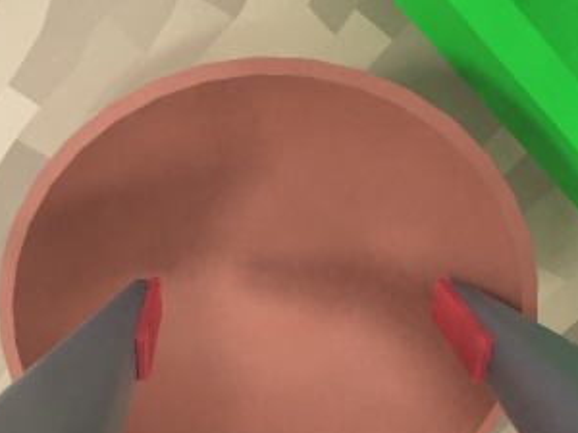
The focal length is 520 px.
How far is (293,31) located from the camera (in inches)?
4.70

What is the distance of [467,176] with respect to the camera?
0.10 metres

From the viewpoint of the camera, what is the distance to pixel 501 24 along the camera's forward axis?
0.326ft

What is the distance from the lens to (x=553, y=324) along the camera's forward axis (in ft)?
0.49

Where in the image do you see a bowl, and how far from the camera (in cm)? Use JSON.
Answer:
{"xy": [274, 289], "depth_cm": 13.4}

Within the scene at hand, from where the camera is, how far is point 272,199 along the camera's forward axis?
0.416 ft
